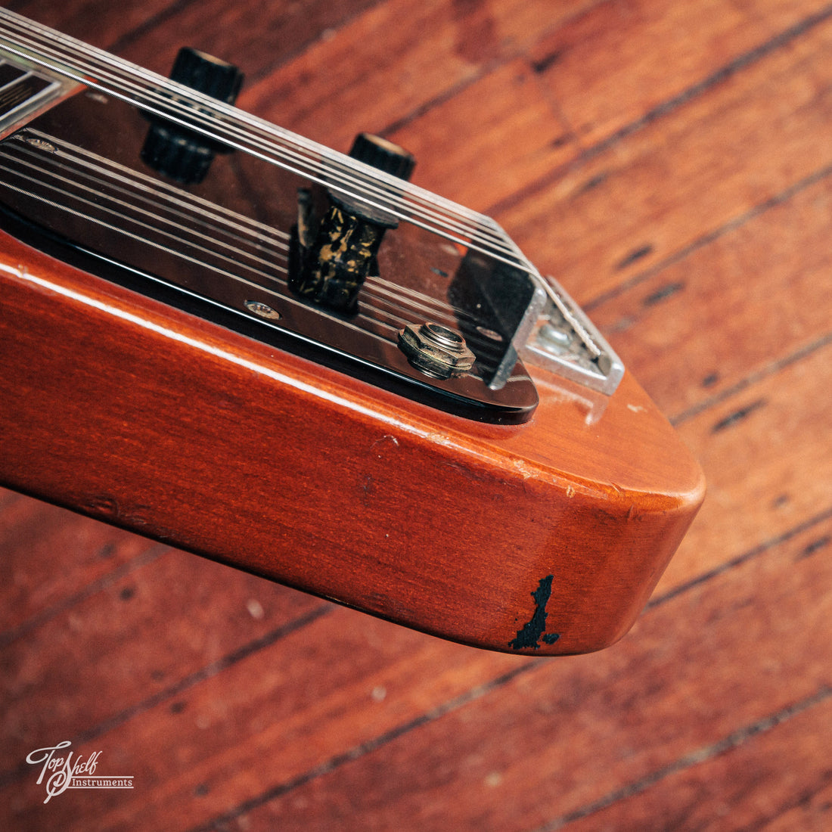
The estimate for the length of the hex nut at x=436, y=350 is 1.4 centimetres.
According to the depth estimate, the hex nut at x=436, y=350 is 18.9 centimetres from the camera.
